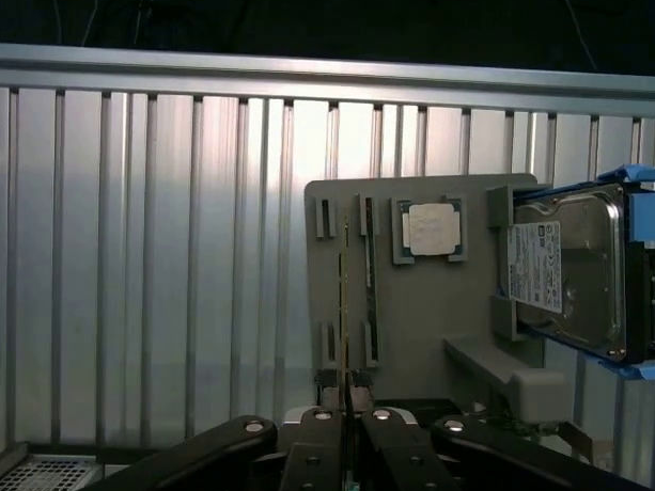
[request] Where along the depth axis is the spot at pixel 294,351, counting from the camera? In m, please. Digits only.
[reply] 0.371
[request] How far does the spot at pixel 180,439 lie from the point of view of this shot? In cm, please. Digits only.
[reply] 36.8
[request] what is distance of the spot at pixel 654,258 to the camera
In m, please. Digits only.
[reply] 0.224
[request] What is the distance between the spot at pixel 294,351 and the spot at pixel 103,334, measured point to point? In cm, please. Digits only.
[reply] 17.0
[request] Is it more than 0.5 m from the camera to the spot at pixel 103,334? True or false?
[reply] false
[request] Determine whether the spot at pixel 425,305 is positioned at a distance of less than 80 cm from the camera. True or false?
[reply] true
